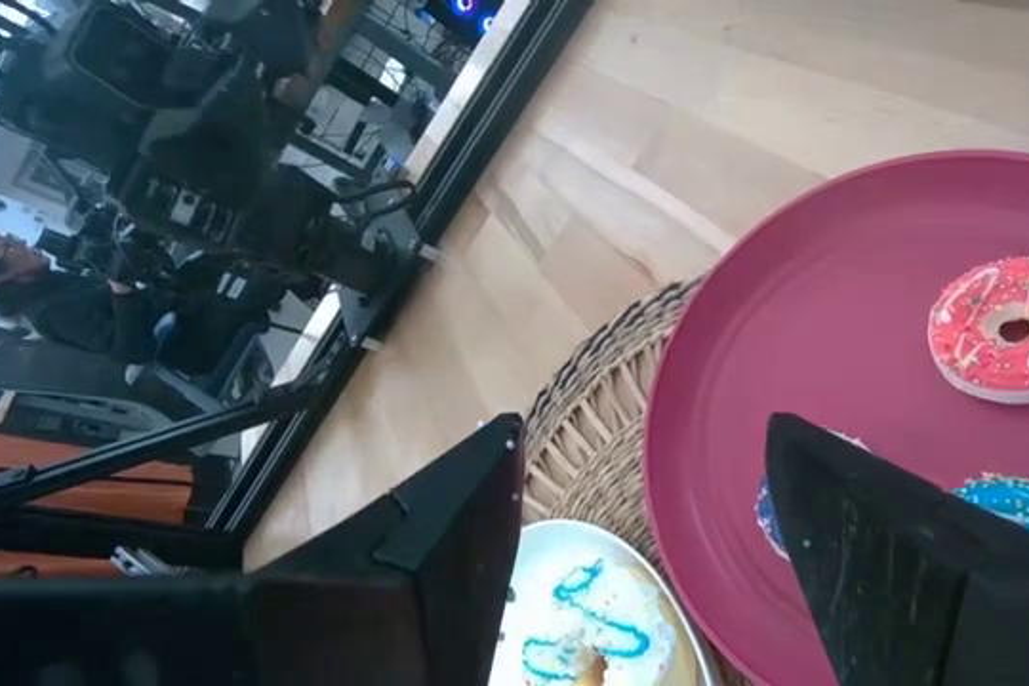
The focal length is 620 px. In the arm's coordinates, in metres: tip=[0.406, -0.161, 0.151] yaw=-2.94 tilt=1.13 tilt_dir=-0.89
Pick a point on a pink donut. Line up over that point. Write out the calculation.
Pink donut: at (1018, 328)
Spot straight below the gripper: (963, 580)
Error right in the picture ≈ 0.044 m
Error up in the picture ≈ 0.066 m
Picture right, in the arm's axes = (cos(yaw), sin(yaw)) = (cos(-2.94), sin(-2.94)) = (-0.980, -0.200)
Picture up, in the arm's axes = (-sin(yaw), cos(yaw)) = (0.200, -0.980)
Move = error right × picture right + error up × picture up = 0.044 × (-0.980, -0.200) + 0.066 × (0.200, -0.980) = (-0.030, -0.073) m
Target = tip + move = (0.406, -0.161) + (-0.030, -0.073) = (0.376, -0.234) m
Distance to move = √((-0.030)² + (-0.073)²) = 0.079 m
Lined up before the move (within 0.02 m)? 0.079 ≥ 0.02, so no
